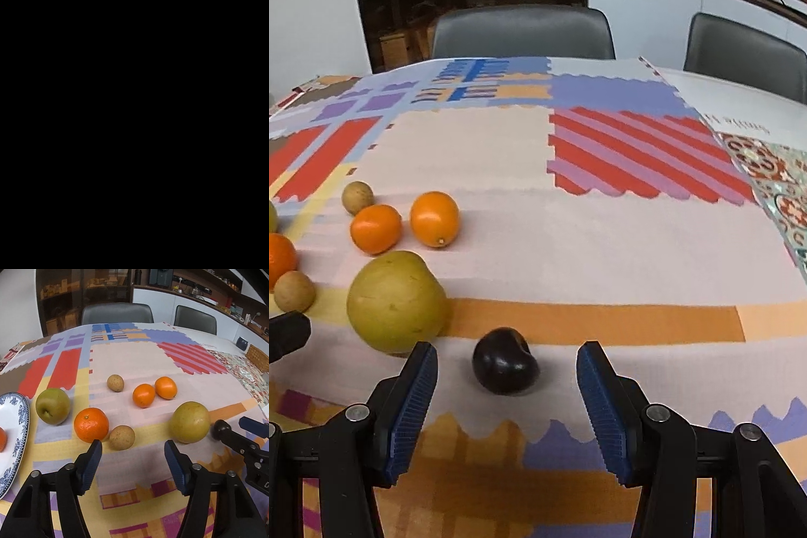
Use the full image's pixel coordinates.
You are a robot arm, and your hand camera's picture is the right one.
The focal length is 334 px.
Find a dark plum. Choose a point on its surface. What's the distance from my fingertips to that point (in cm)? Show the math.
Where the fingertips would meet: at (509, 352), depth ~ 12.9 cm
Dark plum: at (506, 367), depth ~ 13.1 cm
Ahead = object depth - fingertip depth = 13.1 - 12.9 = 0.2 cm
Right of the fingertips ~ -0.1 cm
Down from the fingertips ~ 0.7 cm
Straight-line distance = sqrt(ahead**2 + right**2 + down**2) = sqrt(0.2**2 + (-0.1)**2 + 0.7**2) = 0.7 cm
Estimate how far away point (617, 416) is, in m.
0.076
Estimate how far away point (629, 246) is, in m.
0.202
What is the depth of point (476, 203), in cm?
23.9
